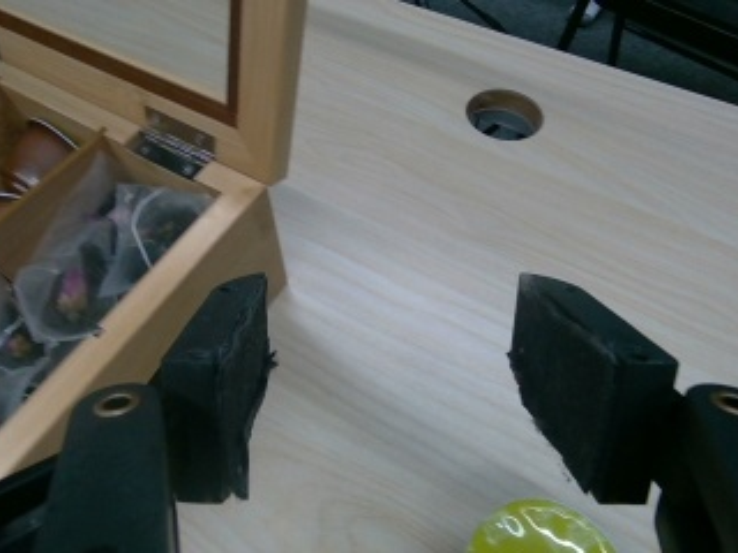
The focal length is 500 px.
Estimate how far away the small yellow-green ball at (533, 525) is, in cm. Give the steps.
Actual size ≈ 4.0 cm
Endpoints: (478, 525), (596, 525)
Size in pixels = 596 - 478 = 118 px
Distance = focal length · actual size / size in pixels = 500 · 4.0 / 118 = 16.9 cm
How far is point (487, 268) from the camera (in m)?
0.264
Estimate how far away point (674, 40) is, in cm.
82.3
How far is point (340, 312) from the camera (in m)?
0.251
